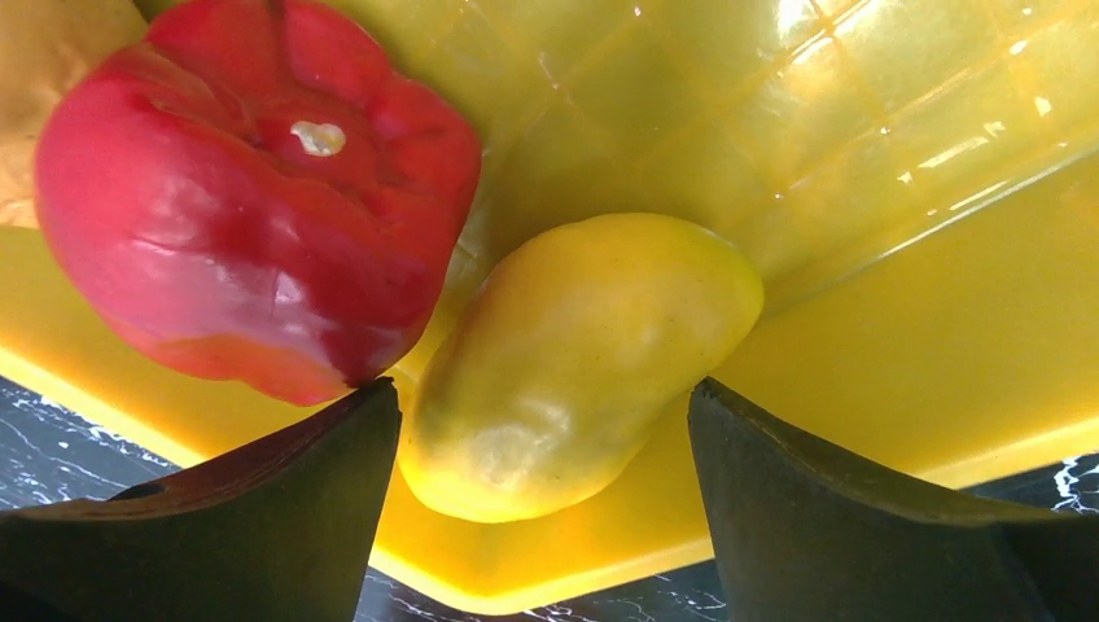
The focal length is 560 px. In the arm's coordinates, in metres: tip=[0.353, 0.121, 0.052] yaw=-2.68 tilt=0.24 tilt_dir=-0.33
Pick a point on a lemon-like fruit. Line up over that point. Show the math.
Lemon-like fruit: at (585, 350)
Spot straight below the gripper: (543, 388)
Error right in the picture ≈ 0.011 m
Error up in the picture ≈ 0.026 m
Picture right, in the arm's axes = (cos(yaw), sin(yaw)) = (cos(-2.68), sin(-2.68)) = (-0.895, -0.445)
Picture up, in the arm's axes = (-sin(yaw), cos(yaw)) = (0.445, -0.895)
Move = error right × picture right + error up × picture up = 0.011 × (-0.895, -0.445) + 0.026 × (0.445, -0.895) = (0.002, -0.028) m
Goal = tip + move = (0.353, 0.121) + (0.002, -0.028) = (0.355, 0.093) m
Distance to move = √(0.002² + (-0.028)²) = 0.028 m
Lined up before the move (within 0.02 m)? 0.028 ≥ 0.02, so no
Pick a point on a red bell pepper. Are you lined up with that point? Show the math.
Red bell pepper: at (245, 195)
Spot straight below the gripper: (543, 388)
Error right in the picture ≈ -0.045 m
Error up in the picture ≈ 0.067 m
Picture right, in the arm's axes = (cos(yaw), sin(yaw)) = (cos(-2.68), sin(-2.68)) = (-0.895, -0.445)
Picture up, in the arm's axes = (-sin(yaw), cos(yaw)) = (0.445, -0.895)
Move = error right × picture right + error up × picture up = -0.045 × (-0.895, -0.445) + 0.067 × (0.445, -0.895) = (0.070, -0.040) m
Goal = tip + move = (0.353, 0.121) + (0.070, -0.040) = (0.423, 0.081) m
Distance to move = √(0.070² + (-0.040)²) = 0.081 m
Lined up (within 0.02 m)? 0.081 ≥ 0.02, so no
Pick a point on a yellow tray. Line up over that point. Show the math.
Yellow tray: at (907, 324)
Spot straight below the gripper: (543, 388)
Error right in the picture ≈ 0.083 m
Error up in the picture ≈ 0.028 m
Picture right, in the arm's axes = (cos(yaw), sin(yaw)) = (cos(-2.68), sin(-2.68)) = (-0.895, -0.445)
Picture up, in the arm's axes = (-sin(yaw), cos(yaw)) = (0.445, -0.895)
Move = error right × picture right + error up × picture up = 0.083 × (-0.895, -0.445) + 0.028 × (0.445, -0.895) = (-0.062, -0.062) m
Goal = tip + move = (0.353, 0.121) + (-0.062, -0.062) = (0.291, 0.059) m
Distance to move = √((-0.062)² + (-0.062)²) = 0.088 m
Lined up before the move (within 0.02 m)? 0.088 ≥ 0.02, so no
